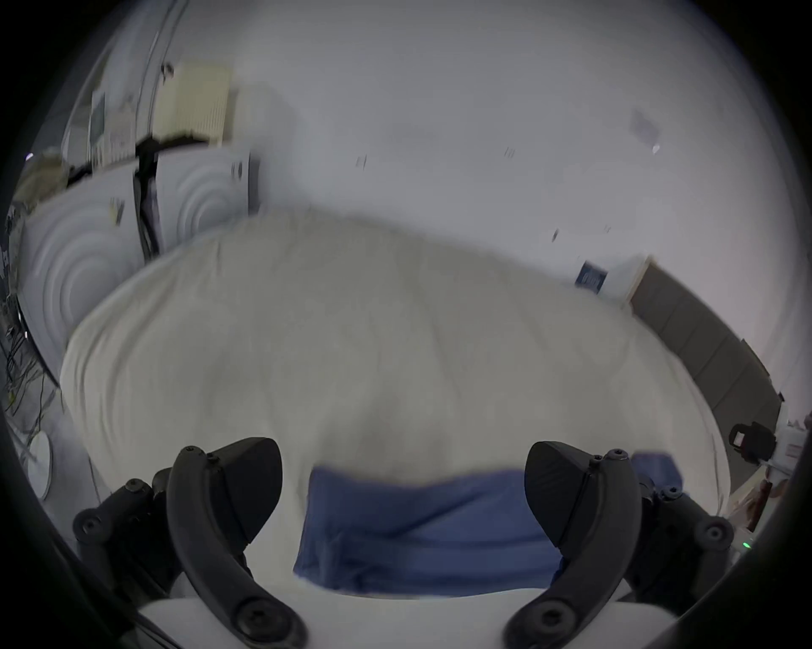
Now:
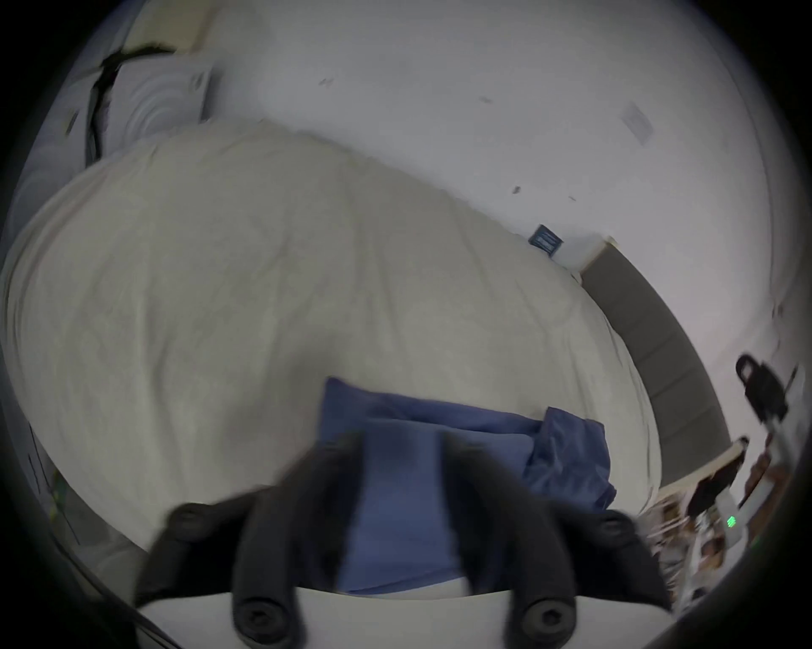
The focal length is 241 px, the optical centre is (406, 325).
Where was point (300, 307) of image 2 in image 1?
[410, 414]
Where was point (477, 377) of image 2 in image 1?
hidden
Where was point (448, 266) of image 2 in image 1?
[515, 344]
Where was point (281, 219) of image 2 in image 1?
[369, 328]
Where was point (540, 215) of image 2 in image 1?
[582, 253]
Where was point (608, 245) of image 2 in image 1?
[649, 264]
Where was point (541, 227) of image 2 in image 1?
[585, 264]
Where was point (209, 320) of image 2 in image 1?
[339, 434]
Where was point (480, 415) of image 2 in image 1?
hidden
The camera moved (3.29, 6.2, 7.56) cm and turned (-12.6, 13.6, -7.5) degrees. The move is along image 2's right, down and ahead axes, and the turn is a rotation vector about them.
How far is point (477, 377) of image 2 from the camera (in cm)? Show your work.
Match in image 1: hidden, so can't triangulate
Estimated depth ~ 29.5 cm
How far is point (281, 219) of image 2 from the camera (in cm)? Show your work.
Match in image 1: (369, 328)
Lens distortion: too large to triangulate
Estimated depth ~ 31.0 cm
